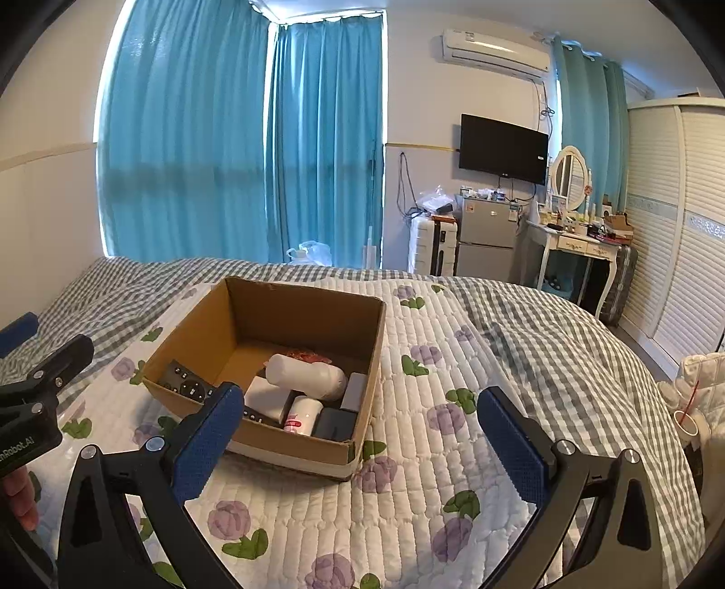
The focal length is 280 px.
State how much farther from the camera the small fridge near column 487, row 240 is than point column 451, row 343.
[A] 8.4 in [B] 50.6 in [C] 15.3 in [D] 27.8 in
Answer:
B
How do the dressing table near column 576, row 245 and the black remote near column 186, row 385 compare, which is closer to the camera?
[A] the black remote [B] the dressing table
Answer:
A
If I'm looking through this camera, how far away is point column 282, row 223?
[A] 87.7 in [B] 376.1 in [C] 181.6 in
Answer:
A
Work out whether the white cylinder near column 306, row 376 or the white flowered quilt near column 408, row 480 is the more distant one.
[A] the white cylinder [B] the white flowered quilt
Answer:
A
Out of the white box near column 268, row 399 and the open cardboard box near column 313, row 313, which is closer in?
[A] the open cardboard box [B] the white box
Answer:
B
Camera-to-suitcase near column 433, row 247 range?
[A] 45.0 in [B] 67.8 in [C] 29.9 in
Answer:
B
